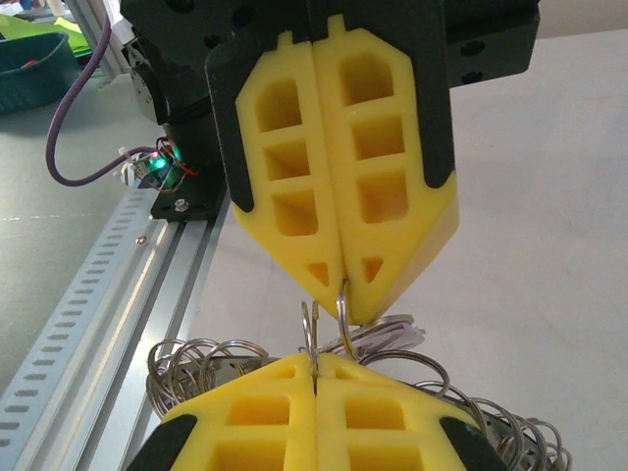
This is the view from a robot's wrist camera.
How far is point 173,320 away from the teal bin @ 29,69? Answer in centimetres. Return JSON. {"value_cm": 51}
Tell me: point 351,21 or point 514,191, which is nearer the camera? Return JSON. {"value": "point 351,21"}
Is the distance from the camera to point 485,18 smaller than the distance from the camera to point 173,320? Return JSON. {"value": true}
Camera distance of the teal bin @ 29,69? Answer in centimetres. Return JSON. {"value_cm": 57}
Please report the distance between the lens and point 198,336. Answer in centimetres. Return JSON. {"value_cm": 29}
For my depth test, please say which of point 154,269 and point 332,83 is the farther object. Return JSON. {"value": "point 154,269"}
